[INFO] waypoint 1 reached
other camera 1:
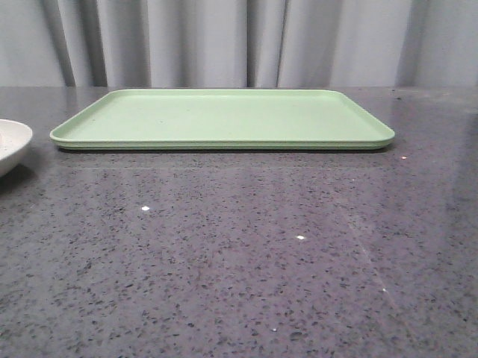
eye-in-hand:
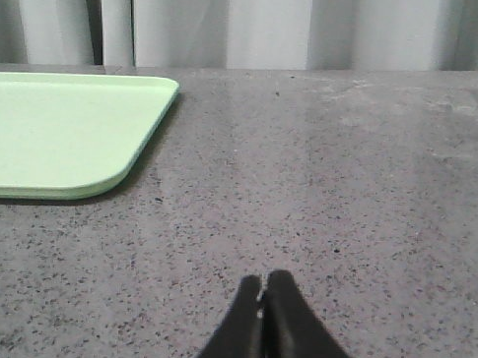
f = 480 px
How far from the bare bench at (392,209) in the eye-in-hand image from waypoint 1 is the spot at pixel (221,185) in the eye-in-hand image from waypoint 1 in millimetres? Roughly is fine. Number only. 117
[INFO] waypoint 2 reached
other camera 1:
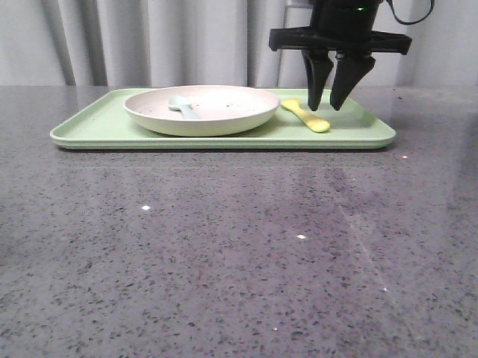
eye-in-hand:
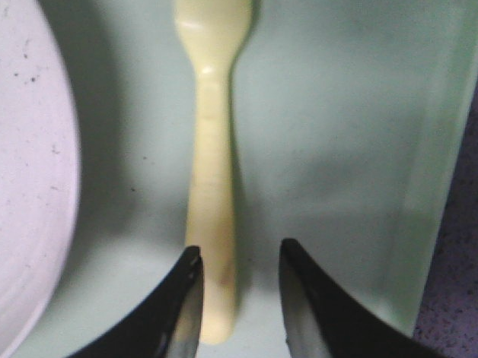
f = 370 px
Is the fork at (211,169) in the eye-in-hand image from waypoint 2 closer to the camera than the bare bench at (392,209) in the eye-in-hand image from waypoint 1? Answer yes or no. yes
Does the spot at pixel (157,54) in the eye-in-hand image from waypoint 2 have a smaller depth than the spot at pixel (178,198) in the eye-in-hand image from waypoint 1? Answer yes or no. yes
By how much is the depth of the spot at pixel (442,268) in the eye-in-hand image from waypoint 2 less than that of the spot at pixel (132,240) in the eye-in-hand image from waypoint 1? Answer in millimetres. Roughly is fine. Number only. 135
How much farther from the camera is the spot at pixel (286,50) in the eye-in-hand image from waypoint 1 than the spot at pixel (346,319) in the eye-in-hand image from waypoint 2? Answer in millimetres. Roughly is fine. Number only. 563
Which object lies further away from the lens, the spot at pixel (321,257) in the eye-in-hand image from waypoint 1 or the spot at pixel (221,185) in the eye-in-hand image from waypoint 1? spot at pixel (221,185) in the eye-in-hand image from waypoint 1
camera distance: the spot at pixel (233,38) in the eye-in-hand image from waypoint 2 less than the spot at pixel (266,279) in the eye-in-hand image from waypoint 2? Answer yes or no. yes
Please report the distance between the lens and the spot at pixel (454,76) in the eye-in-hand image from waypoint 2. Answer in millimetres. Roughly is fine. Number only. 131
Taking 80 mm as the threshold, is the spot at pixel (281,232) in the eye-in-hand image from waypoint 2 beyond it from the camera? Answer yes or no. yes
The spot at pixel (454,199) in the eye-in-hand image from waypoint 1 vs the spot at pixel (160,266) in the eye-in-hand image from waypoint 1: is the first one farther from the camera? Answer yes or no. yes
